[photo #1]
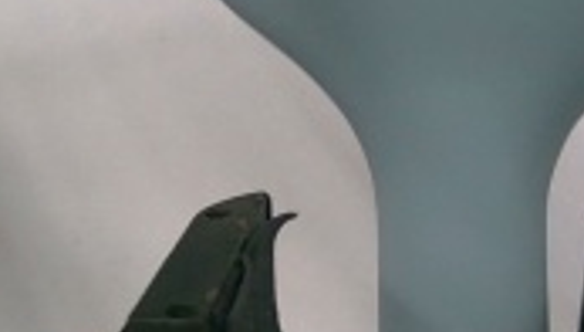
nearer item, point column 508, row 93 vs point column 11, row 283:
Point column 508, row 93.
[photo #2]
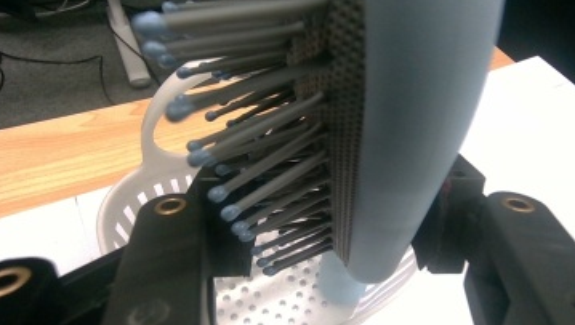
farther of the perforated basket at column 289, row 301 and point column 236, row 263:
The perforated basket at column 289, row 301.
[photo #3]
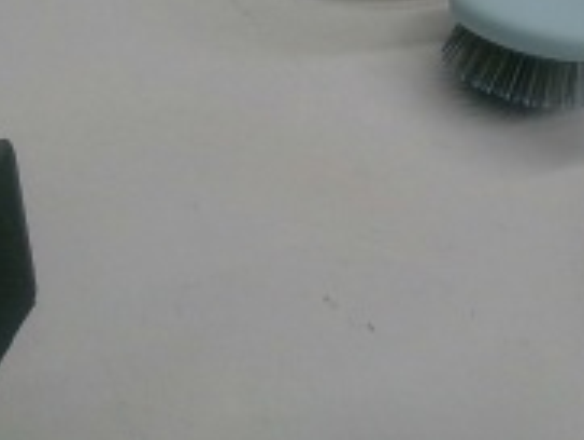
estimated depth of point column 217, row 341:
18.4 centimeters.
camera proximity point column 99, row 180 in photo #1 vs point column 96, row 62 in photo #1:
Point column 99, row 180 in photo #1.
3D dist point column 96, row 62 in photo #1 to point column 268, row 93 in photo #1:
6.9 centimeters.
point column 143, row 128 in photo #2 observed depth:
13.9 centimeters.
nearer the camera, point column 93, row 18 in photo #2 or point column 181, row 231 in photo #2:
Point column 181, row 231 in photo #2.
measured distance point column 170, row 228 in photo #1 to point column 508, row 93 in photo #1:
17.1 centimeters.
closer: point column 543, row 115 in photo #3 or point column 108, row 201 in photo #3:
Point column 108, row 201 in photo #3.
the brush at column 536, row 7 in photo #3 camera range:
27.0 centimeters.
